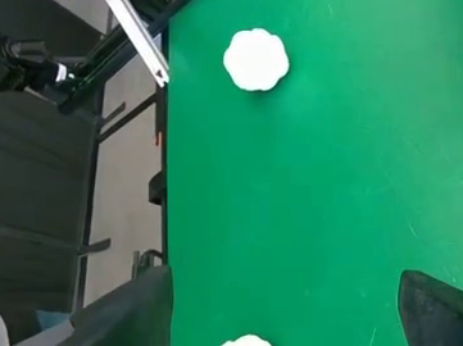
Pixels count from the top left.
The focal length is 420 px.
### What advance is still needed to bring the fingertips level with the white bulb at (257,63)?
0.318 metres.

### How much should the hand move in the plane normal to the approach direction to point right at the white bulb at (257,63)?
0.005 metres left / 0.051 metres up.

